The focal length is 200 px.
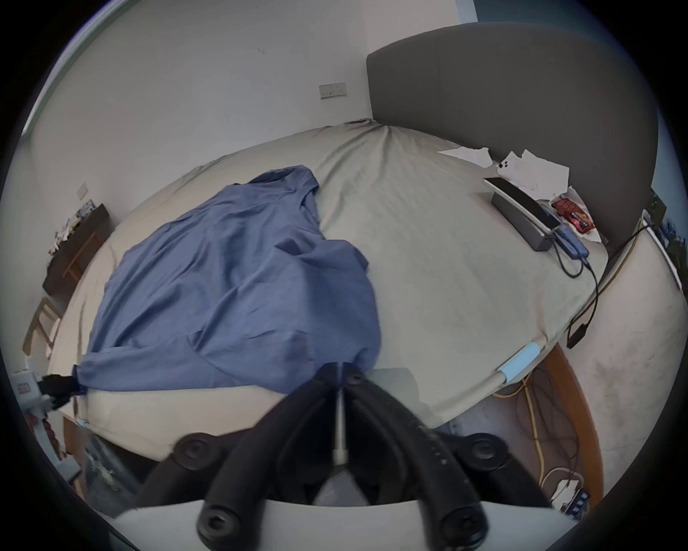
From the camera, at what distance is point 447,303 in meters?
0.192

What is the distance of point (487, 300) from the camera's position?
0.612ft

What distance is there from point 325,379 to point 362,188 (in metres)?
0.366

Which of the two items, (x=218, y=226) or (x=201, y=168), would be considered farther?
(x=201, y=168)

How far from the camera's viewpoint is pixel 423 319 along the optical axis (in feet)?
0.607

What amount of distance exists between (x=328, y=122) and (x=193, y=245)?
1271 millimetres

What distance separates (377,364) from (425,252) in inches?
6.00

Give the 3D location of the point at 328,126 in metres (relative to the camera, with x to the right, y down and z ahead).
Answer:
(-0.108, -1.002, 1.123)

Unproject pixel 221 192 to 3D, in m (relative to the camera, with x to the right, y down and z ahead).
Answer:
(-0.333, -0.227, 0.456)

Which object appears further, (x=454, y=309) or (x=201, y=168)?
(x=201, y=168)

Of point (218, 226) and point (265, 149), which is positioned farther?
point (265, 149)

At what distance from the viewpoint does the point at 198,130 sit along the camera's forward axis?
0.864m

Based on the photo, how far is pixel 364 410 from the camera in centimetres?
6.7

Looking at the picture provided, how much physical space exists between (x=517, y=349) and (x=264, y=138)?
1.518 m

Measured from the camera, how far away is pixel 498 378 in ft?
0.429

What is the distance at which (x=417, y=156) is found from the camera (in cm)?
49.1

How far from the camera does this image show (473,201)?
31.4 cm

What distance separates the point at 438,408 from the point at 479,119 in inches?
30.16

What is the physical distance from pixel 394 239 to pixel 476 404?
8.54 inches

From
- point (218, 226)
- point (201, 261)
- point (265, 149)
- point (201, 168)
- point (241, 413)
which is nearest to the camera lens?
point (241, 413)

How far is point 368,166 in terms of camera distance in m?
0.457

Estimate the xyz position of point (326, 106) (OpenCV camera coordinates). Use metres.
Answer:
(-0.116, -1.119, 1.032)

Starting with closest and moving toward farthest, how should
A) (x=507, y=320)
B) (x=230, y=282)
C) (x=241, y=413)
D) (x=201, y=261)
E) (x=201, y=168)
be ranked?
(x=241, y=413), (x=507, y=320), (x=230, y=282), (x=201, y=261), (x=201, y=168)
